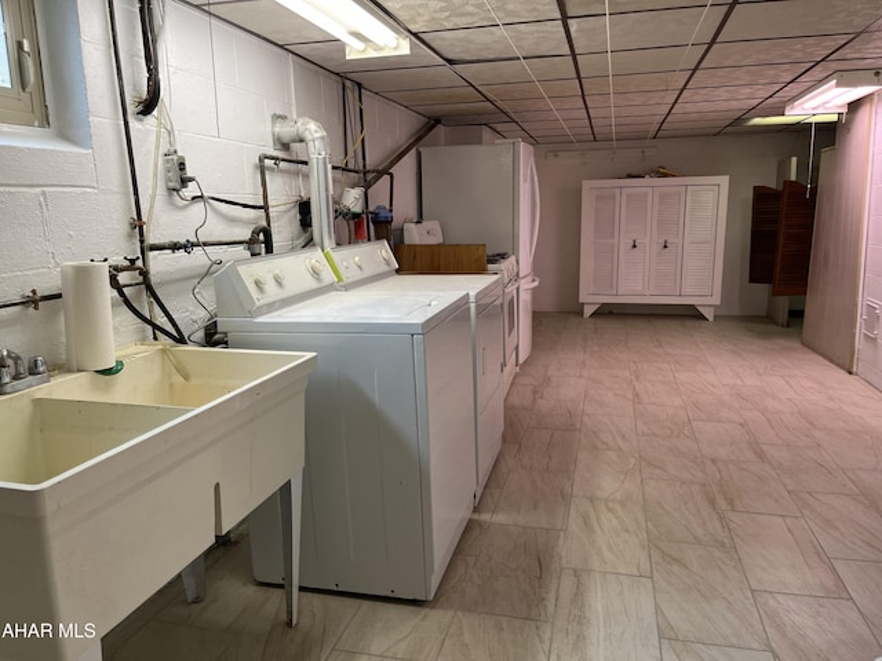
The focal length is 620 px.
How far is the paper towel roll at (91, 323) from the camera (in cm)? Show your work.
Endpoints: (84, 262), (91, 371)
Real span ≈ 27.9 cm
Apparent span = √((91 − 84)² + (371 − 262)²) = 109 px
Depth = focal length × real span ÷ apparent span = 620 × 27.9 ÷ 109 = 158.7 cm
